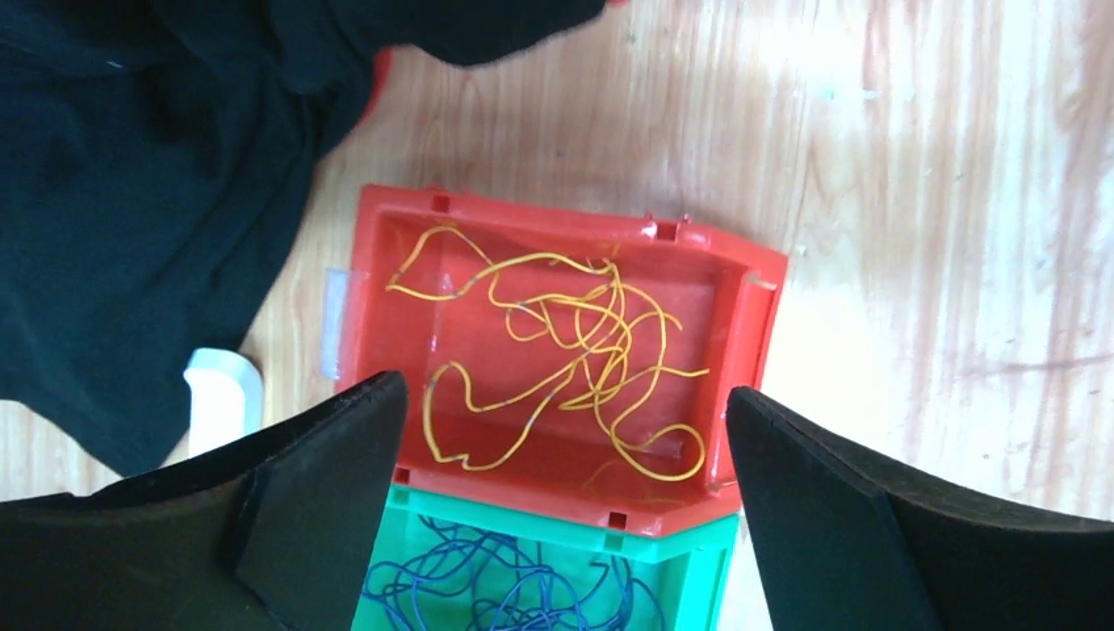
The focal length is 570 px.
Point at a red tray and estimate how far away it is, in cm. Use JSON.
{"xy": [604, 500], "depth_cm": 22.5}
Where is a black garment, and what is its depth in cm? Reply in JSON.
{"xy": [179, 104], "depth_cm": 26.7}
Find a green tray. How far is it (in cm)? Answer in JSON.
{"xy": [690, 601], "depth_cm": 25.5}
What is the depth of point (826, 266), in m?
0.28
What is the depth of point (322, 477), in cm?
10.2
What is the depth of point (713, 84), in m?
0.28
